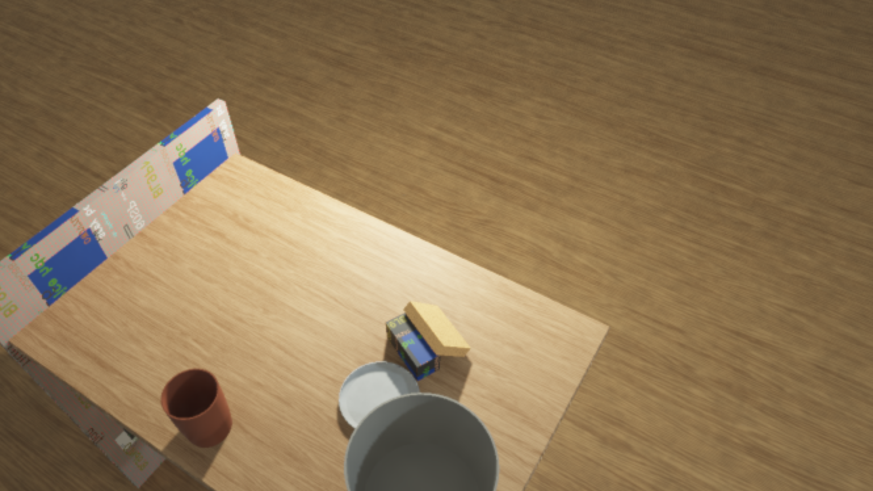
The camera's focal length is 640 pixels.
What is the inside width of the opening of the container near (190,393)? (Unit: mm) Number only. 83
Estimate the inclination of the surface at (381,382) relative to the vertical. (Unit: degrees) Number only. 90
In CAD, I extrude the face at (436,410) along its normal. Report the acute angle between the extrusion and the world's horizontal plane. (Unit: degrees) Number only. 2
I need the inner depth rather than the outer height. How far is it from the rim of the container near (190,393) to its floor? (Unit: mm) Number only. 108
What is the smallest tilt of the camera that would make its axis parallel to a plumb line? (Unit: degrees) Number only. 41
